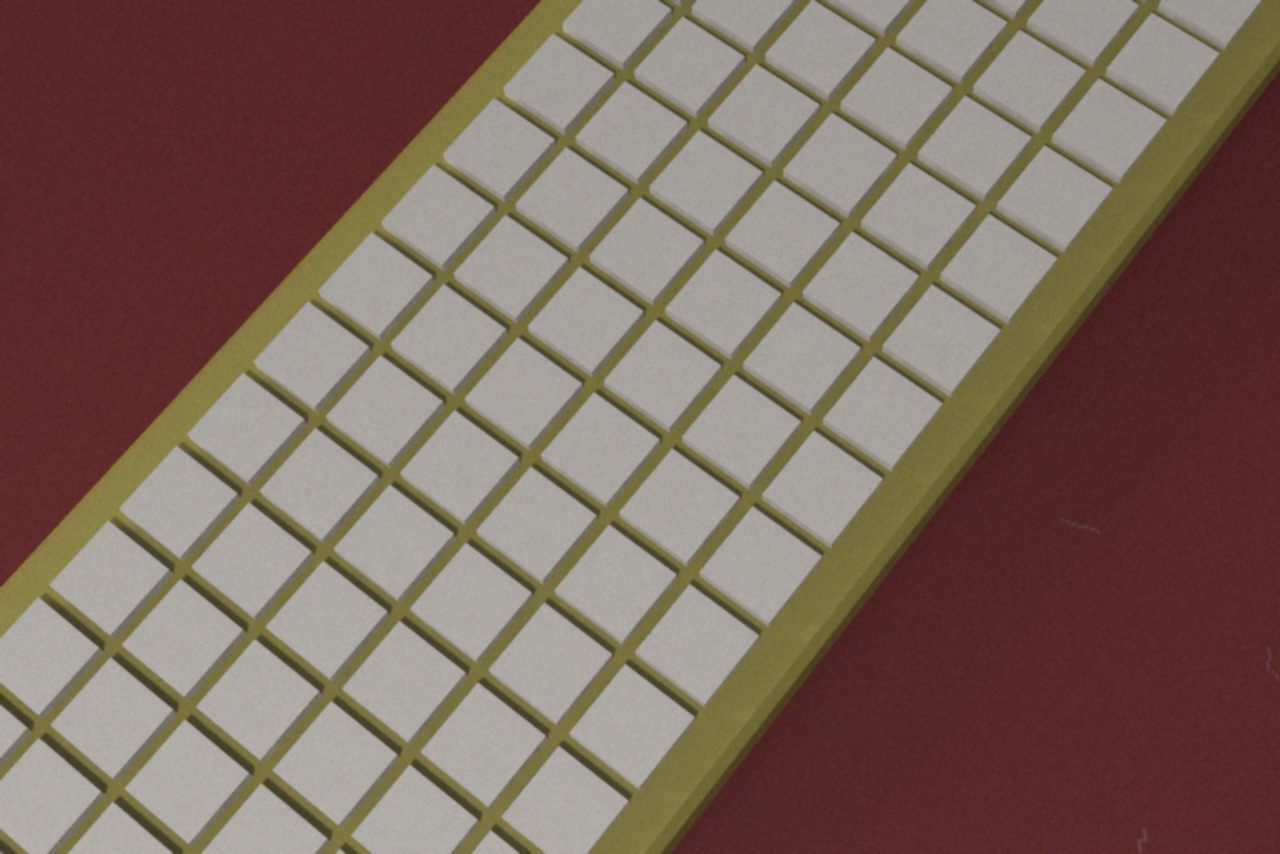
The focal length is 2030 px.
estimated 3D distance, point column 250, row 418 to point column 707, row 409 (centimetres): 8.8
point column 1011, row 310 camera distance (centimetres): 38.8
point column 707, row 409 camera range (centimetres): 38.4
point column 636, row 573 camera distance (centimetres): 37.3
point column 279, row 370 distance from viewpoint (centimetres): 39.2
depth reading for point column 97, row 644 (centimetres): 37.7
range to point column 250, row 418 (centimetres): 38.9
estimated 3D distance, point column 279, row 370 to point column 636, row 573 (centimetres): 8.1
